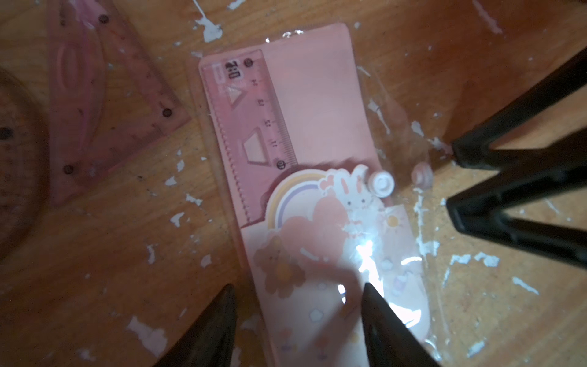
Measured from the camera, the spot at pixel (221, 139) is 10.3 cm away.
The spot at pixel (100, 18) and the spot at pixel (226, 313) sit about 14.0 cm from each other.
The distance between the lens and the spot at pixel (323, 54) is 11.5 cm.
The spot at pixel (100, 18) has a depth from the camera of 9.9 cm.
The real-world distance between the spot at pixel (323, 54) and the spot at pixel (431, 251) is approximately 11.9 cm.
